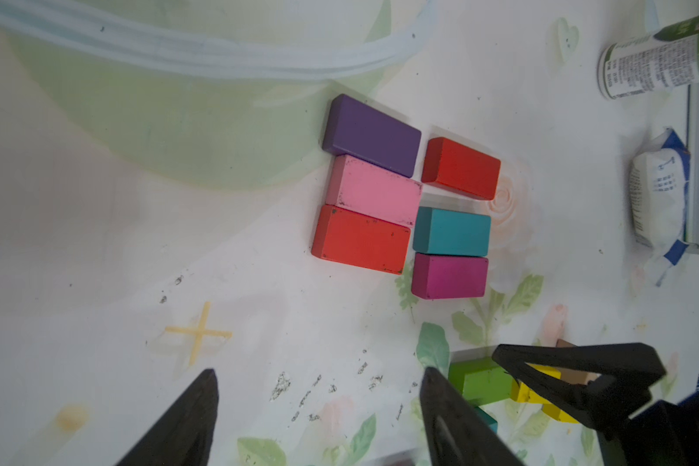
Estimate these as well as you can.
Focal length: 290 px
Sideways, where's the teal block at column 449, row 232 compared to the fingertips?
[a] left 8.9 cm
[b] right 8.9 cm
b
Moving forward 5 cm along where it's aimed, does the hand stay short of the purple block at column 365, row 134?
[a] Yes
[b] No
a
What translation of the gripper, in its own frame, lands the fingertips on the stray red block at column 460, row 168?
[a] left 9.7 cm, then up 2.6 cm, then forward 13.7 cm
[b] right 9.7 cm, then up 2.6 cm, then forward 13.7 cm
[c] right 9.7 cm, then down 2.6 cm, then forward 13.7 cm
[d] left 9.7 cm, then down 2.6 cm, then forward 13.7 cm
b
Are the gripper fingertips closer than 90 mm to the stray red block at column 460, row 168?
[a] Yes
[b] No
b
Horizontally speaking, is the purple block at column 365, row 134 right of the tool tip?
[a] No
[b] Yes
b
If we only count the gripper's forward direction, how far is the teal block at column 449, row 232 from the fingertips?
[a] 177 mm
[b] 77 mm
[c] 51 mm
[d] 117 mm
d
